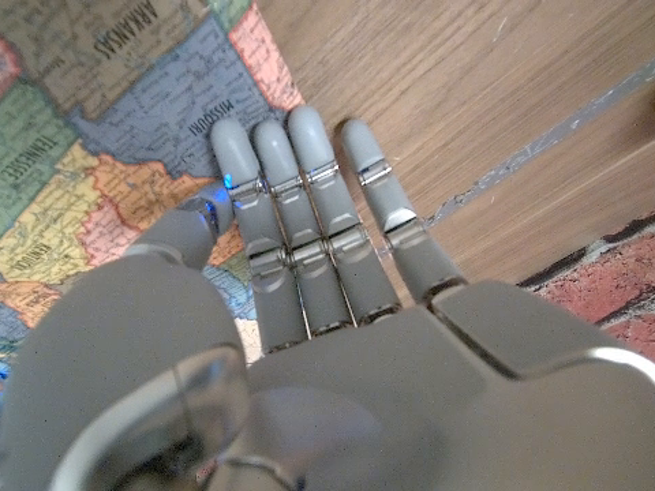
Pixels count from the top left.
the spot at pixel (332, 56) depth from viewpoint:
0.127 metres.
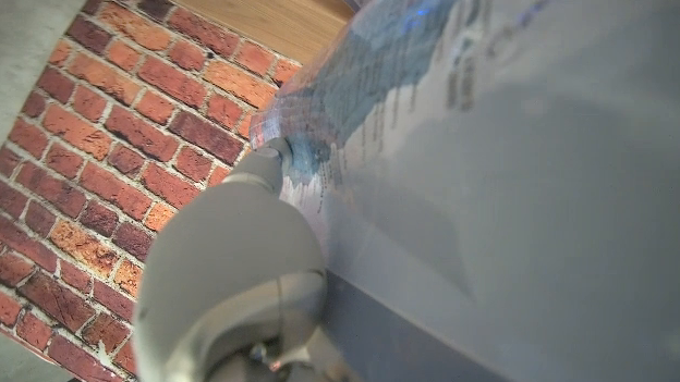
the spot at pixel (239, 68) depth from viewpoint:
0.577 metres.
